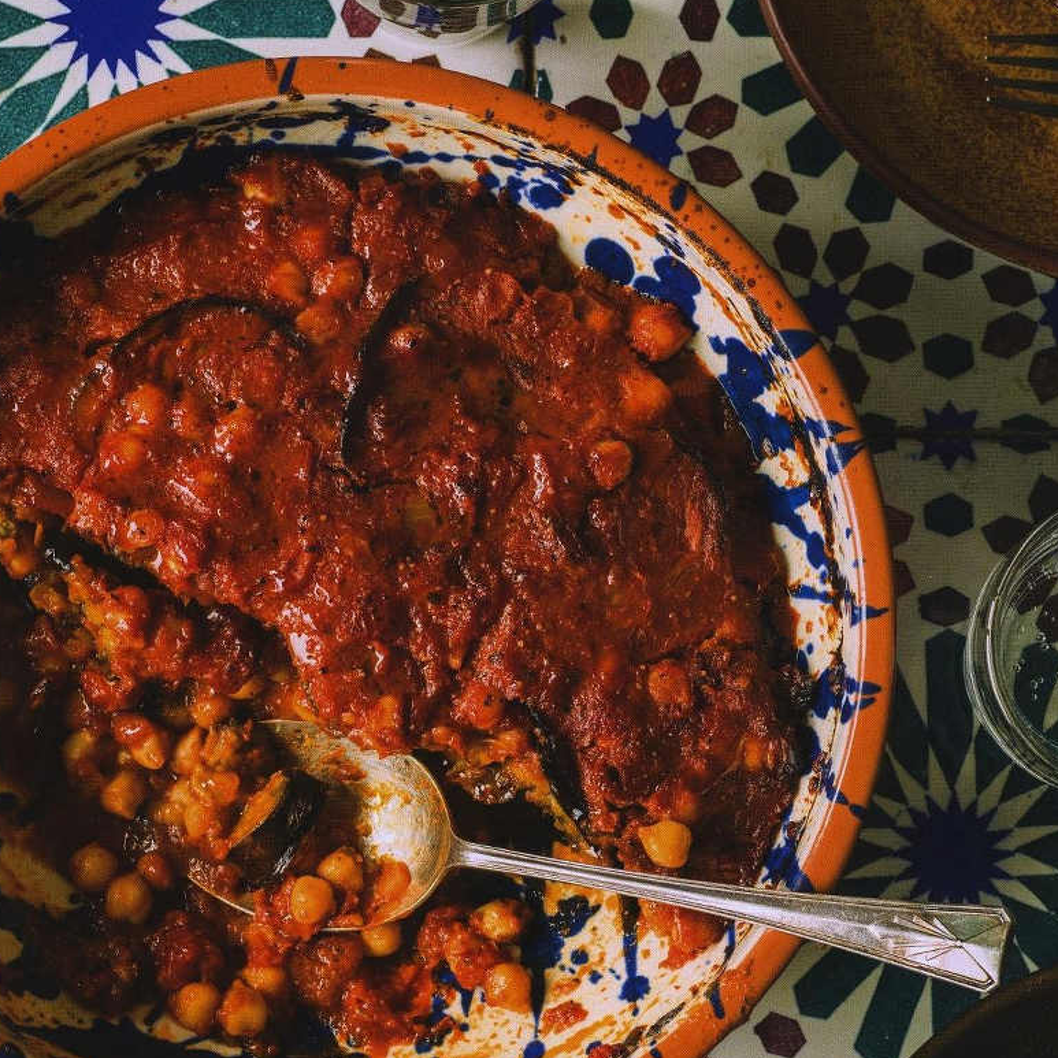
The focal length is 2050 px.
Report the longest visible dimension of the spoon handle near (797,912).
130 mm.

Give me the range from the camera to the spoon handle near (797,912).
466 mm.

